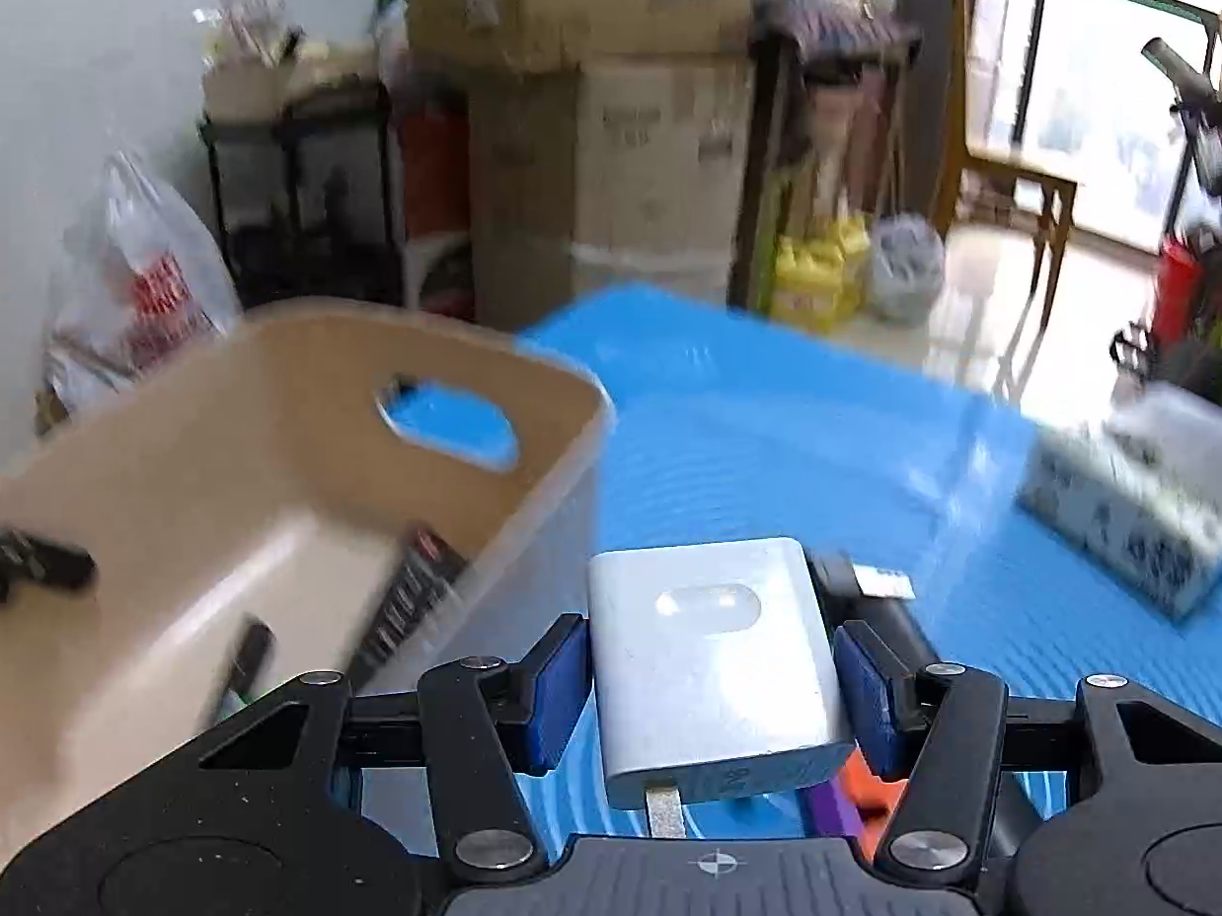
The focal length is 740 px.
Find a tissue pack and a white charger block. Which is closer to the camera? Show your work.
Tissue pack: pixel (1155, 503), depth ~ 36.0 cm
White charger block: pixel (711, 651), depth ~ 12.1 cm
Depths: 12.1 < 36.0
Closer: white charger block
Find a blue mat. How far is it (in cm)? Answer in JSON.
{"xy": [819, 422], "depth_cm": 49.8}
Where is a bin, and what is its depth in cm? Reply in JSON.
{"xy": [257, 482], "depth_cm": 32.7}
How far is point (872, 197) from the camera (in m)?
1.939
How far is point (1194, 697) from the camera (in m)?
0.313
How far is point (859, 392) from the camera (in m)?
0.538
